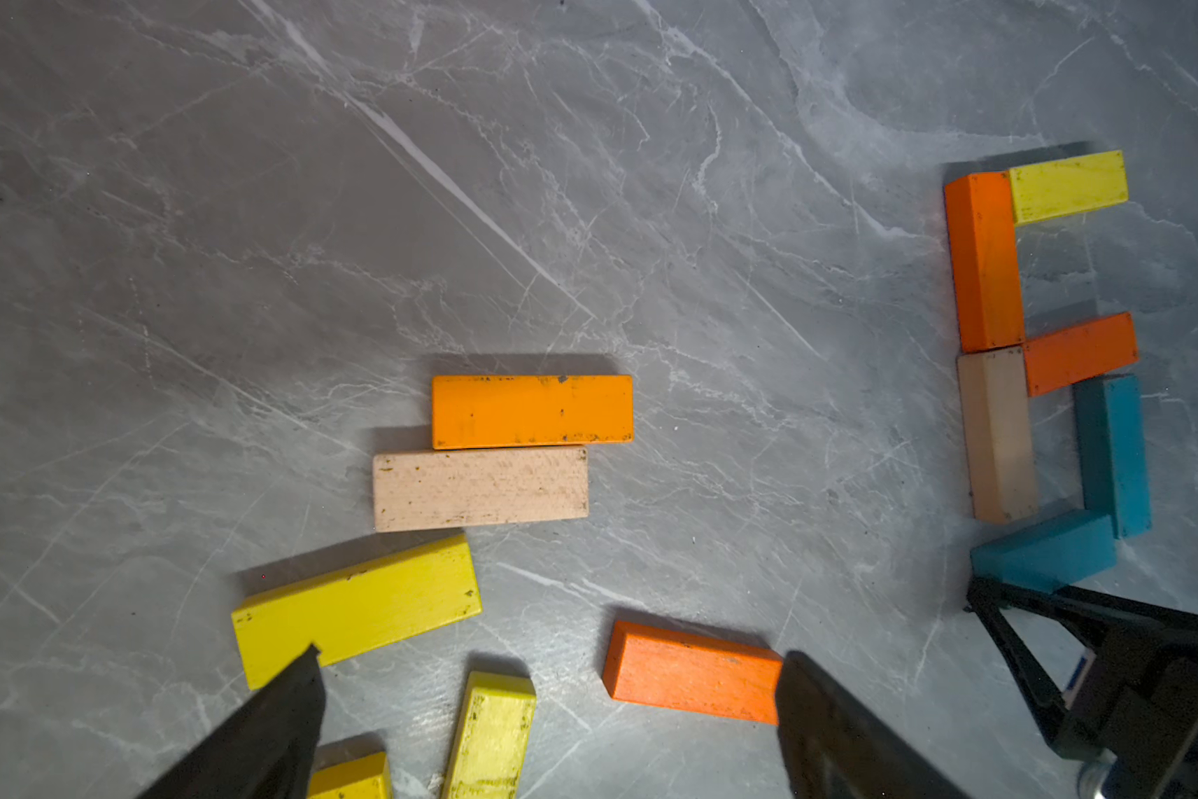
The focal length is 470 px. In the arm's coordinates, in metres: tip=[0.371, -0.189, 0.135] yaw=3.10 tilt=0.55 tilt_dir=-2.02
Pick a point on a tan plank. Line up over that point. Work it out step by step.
Tan plank: at (998, 432)
Spot straight below the gripper: (491, 543)
Gap right in the picture: about 0.275 m
Gap up in the picture: about 0.045 m
Picture right, in the arm's axes = (cos(yaw), sin(yaw)) = (cos(3.10), sin(3.10)) = (-0.999, 0.042)
Picture up, in the arm's axes = (-sin(yaw), cos(yaw)) = (-0.042, -0.999)
Move = gap right * picture right + gap up * picture up = 0.275 * (-0.999, 0.042) + 0.045 * (-0.042, -0.999) = (-0.277, -0.033) m
New position = tip + move = (0.371, -0.189) + (-0.277, -0.033) = (0.094, -0.222) m
Distance to move = sqrt((-0.277)^2 + (-0.033)^2) = 0.279 m
Already lined up (within 0.02 m)? 0.279 >= 0.02, so no
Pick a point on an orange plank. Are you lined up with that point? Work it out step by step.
Orange plank: at (984, 263)
Spot straight below the gripper: (491, 543)
Gap right in the picture: about 0.266 m
Gap up in the picture: about 0.132 m
Picture right, in the arm's axes = (cos(yaw), sin(yaw)) = (cos(3.10), sin(3.10)) = (-0.999, 0.042)
Picture up, in the arm's axes = (-sin(yaw), cos(yaw)) = (-0.042, -0.999)
Move = gap right * picture right + gap up * picture up = 0.266 * (-0.999, 0.042) + 0.132 * (-0.042, -0.999) = (-0.271, -0.121) m
New position = tip + move = (0.371, -0.189) + (-0.271, -0.121) = (0.100, -0.310) m
Distance to move = sqrt((-0.271)^2 + (-0.121)^2) = 0.297 m
Lined up (within 0.02 m)? 0.297 >= 0.02, so no
